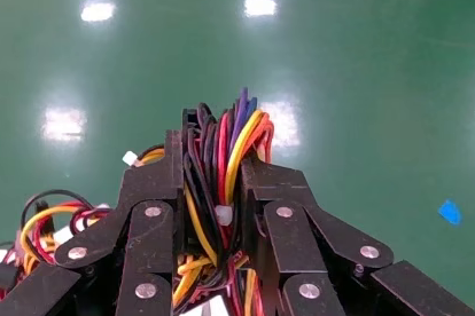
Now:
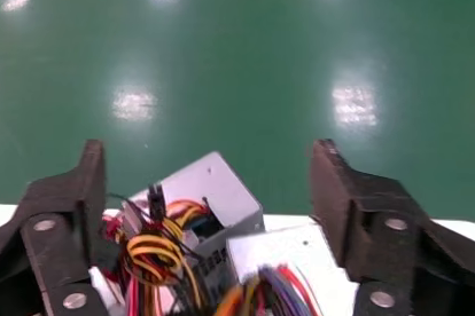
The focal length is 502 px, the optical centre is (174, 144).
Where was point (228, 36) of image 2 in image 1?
[153, 65]
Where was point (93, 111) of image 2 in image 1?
[16, 137]
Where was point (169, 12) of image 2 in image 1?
[98, 38]
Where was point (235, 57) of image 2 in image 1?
[160, 86]
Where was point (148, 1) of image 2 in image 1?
[78, 26]
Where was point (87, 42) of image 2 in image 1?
[12, 66]
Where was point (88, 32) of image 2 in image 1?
[14, 56]
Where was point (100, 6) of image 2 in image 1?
[26, 30]
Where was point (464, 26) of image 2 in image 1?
[369, 64]
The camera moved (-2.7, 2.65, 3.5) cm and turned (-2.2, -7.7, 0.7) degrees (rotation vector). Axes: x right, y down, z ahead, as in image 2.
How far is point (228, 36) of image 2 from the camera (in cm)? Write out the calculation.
Match in image 1: (153, 65)
Lens distortion: small
With the camera's turn undone = (153, 65) rotated by (2.2, 7.7, -0.7) degrees = (220, 45)
Parallax in y = 45 − 36 = 9 px, too small to triangulate
Depth by eye ≈ 189.3 cm
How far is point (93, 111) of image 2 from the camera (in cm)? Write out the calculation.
Match in image 1: (16, 137)
Lens distortion: small
With the camera's turn undone = (16, 137) rotated by (2.2, 7.7, -0.7) degrees = (87, 120)
Parallax in y = 120 − 111 = 9 px, too small to triangulate
Depth by eye ≈ 171.5 cm
